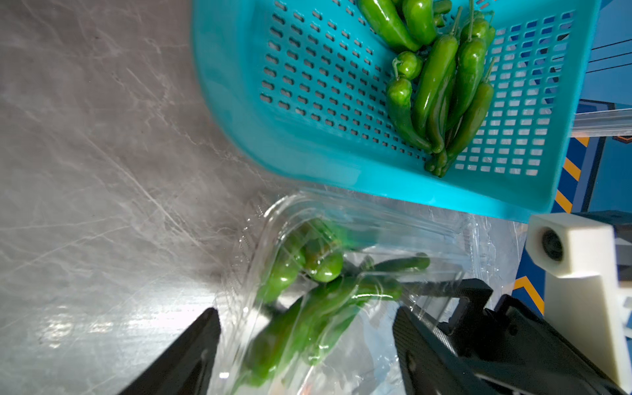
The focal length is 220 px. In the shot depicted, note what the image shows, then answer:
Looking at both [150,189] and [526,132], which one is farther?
[526,132]

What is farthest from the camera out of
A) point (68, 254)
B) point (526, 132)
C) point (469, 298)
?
point (526, 132)

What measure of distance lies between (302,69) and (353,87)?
0.178 feet

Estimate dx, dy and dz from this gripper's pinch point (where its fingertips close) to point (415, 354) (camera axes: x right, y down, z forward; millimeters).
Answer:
(40, 6, -12)

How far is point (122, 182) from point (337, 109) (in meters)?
0.164

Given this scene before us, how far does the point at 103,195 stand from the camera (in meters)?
0.128

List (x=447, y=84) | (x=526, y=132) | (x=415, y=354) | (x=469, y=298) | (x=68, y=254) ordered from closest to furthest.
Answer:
(x=415, y=354) → (x=68, y=254) → (x=469, y=298) → (x=447, y=84) → (x=526, y=132)

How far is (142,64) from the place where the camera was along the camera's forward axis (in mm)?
129

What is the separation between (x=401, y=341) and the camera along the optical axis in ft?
0.314

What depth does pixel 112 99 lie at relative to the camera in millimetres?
124

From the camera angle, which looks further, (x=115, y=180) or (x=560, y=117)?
(x=560, y=117)

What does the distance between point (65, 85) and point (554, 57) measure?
0.431 metres

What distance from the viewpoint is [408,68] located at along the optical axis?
7.81 inches

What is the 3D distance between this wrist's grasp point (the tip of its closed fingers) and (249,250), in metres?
0.097

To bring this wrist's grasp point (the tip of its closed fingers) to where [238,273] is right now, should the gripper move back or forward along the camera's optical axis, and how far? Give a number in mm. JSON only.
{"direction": "forward", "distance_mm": 82}

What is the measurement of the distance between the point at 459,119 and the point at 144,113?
303 millimetres

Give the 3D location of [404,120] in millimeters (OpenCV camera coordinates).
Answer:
(93, -68, 216)

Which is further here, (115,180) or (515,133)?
(515,133)

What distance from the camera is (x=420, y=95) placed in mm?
223

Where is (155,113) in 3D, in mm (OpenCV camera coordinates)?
(-94, -47, 135)

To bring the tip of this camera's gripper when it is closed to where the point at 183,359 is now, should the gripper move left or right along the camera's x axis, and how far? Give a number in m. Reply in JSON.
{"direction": "left", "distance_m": 0.037}

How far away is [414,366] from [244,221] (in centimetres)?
13.4

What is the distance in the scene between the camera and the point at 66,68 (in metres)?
0.113

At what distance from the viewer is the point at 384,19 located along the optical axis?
0.186 metres

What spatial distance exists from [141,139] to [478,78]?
0.300 m

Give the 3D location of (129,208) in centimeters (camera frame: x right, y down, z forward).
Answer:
(-11.0, 0.8, 13.5)

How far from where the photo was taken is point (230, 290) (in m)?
0.176
